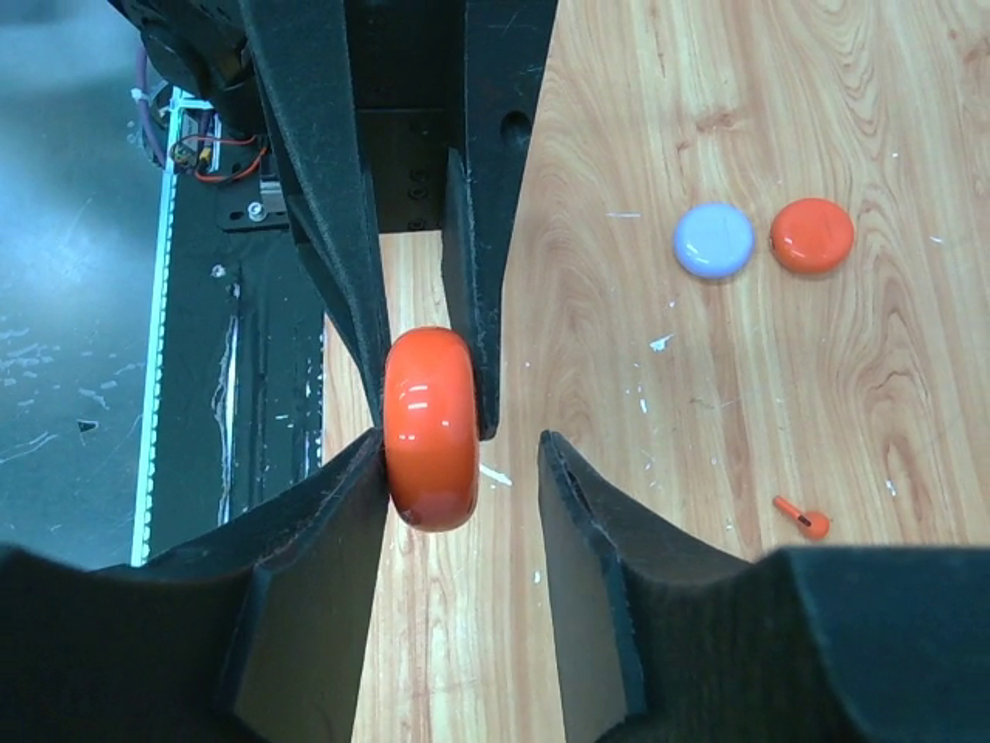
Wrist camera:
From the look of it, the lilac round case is 38.3 cm from the camera.
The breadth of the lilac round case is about 5.0 cm.
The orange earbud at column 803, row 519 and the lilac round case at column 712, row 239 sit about 17.8 cm from each other.
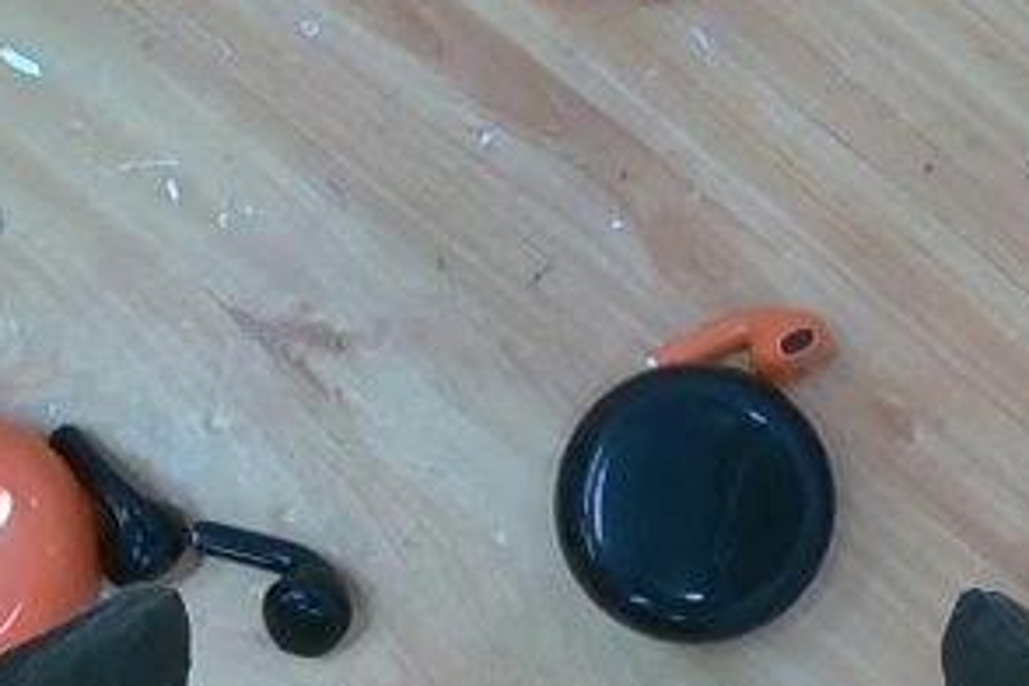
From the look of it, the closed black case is 23.2 cm from the camera.
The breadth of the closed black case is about 4.8 cm.
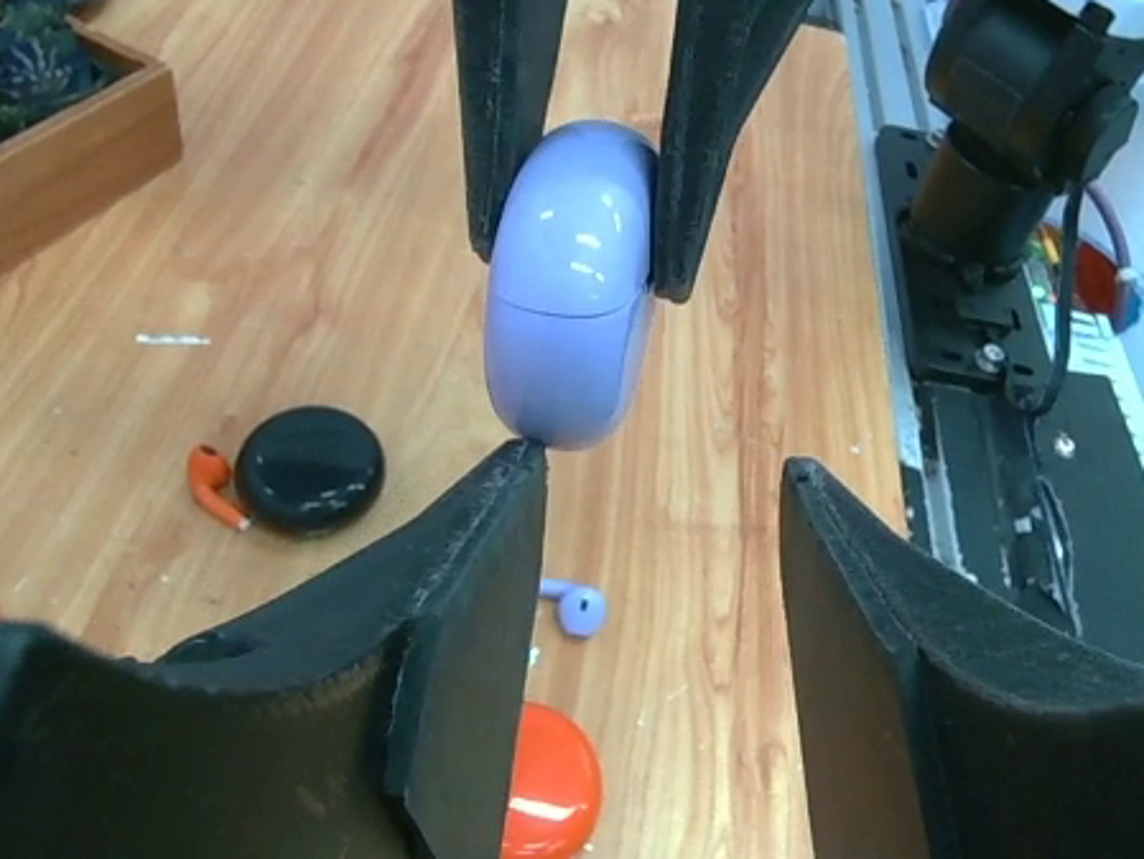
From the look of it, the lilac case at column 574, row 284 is 12.7 cm from the camera.
